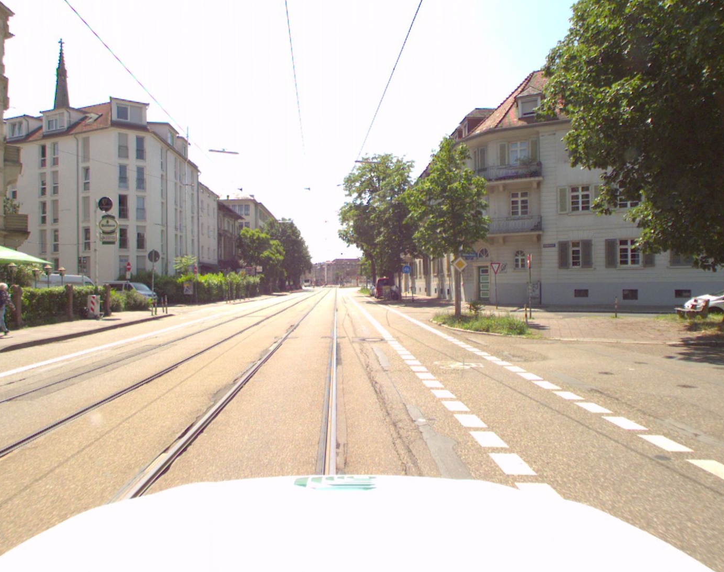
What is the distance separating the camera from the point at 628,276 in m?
30.7

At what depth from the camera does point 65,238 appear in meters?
45.2

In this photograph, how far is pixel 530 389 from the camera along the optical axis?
25.3ft

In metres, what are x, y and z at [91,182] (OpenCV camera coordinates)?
(-23.93, -9.04, 43.38)

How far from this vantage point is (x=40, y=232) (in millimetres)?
46396

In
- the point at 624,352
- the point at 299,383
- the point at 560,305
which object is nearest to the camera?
the point at 299,383

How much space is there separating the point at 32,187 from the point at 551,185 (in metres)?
45.5

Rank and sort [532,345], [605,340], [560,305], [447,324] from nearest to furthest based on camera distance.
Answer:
[532,345]
[605,340]
[447,324]
[560,305]

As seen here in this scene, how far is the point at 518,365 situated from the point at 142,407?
6661 millimetres

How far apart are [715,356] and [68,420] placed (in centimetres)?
1184

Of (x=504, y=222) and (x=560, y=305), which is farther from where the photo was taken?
(x=504, y=222)

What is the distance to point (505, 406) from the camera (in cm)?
652

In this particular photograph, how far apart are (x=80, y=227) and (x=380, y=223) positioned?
2705 cm

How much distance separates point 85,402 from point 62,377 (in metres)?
2.71

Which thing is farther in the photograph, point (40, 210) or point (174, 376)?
point (40, 210)

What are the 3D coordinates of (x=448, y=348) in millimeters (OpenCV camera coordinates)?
(2026, 1480, 12426)

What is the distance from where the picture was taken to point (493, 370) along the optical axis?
910cm

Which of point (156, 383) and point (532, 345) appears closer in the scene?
point (156, 383)

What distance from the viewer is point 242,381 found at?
8347mm

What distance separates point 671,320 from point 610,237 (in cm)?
1417

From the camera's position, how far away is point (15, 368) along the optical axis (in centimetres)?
975

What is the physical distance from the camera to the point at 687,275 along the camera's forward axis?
2955 cm

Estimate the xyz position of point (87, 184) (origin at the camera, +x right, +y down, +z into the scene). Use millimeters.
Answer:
(-24694, -8990, 44066)
